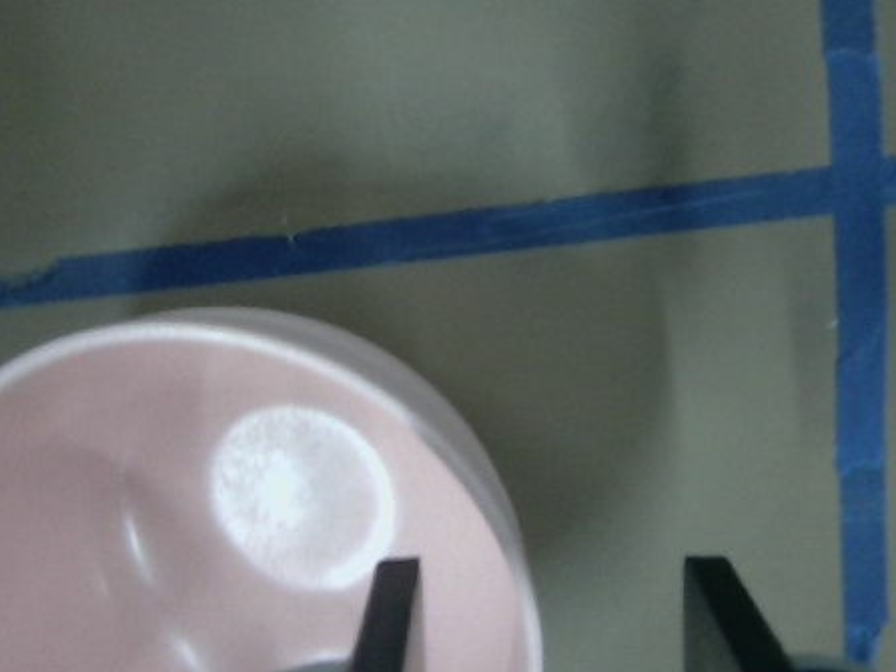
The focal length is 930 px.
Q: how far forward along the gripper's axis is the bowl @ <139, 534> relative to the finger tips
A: 0.050 m
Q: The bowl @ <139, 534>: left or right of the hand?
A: left
